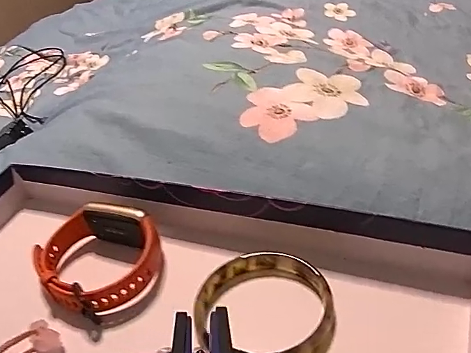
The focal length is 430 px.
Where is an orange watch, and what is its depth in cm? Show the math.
Pixel: (122, 225)
Endpoints: (52, 299), (150, 218)
Apparent span = √((150 - 52)² + (299 - 218)²) = 127 px
True span ≈ 6.4 cm
Distance = focal length × true span / apparent span = 430 × 6.4 / 127 = 21.7 cm
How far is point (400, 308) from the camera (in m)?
0.17
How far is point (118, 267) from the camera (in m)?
0.23
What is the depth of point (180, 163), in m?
0.42
